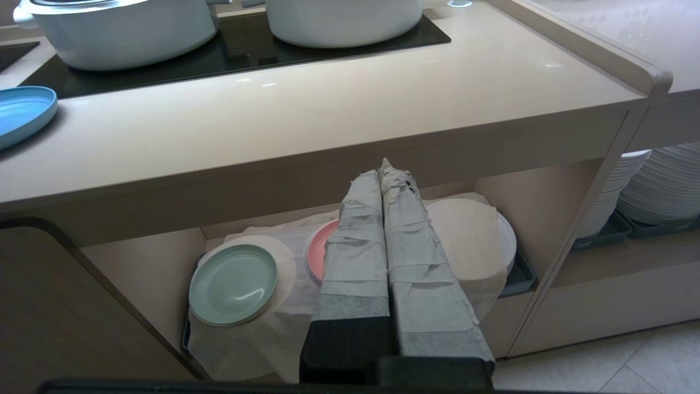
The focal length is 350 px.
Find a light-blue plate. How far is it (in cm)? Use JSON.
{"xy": [234, 280], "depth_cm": 77.1}
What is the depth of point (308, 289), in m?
0.752
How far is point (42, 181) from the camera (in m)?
0.413
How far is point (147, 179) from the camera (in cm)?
40.3
